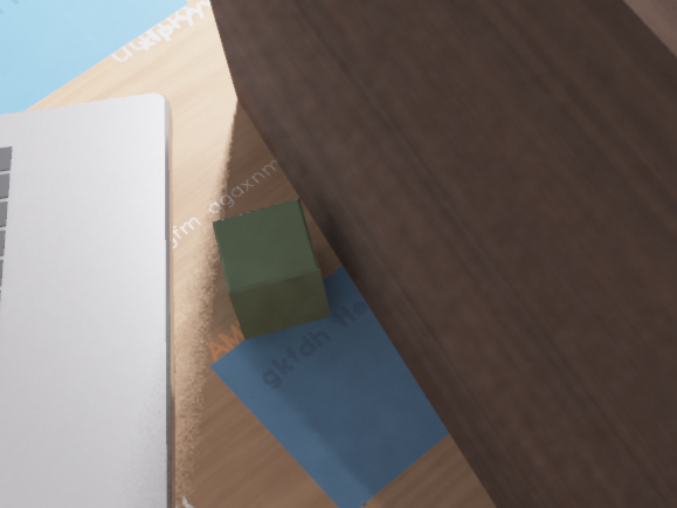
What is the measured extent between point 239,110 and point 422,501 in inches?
10.20

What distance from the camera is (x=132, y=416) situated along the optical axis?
640 millimetres

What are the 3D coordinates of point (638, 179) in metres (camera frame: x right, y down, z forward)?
(0.065, -0.016, 0.291)

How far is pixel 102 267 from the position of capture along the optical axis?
692mm

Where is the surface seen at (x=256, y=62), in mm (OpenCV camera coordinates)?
(-40, -93, 652)

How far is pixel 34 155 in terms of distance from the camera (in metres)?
0.740

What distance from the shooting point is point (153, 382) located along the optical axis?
64.9 centimetres

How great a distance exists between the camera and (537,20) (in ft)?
0.995

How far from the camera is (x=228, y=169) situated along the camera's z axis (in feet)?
2.406

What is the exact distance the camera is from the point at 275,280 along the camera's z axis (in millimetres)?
635

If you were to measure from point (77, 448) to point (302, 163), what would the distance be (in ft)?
0.570

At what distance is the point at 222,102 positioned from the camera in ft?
2.497

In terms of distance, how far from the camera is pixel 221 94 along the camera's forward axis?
76.5cm

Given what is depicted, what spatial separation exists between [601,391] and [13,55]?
521 mm

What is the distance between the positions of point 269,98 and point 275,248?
7.7 centimetres

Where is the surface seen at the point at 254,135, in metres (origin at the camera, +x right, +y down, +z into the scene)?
(-0.047, -0.066, 0.745)
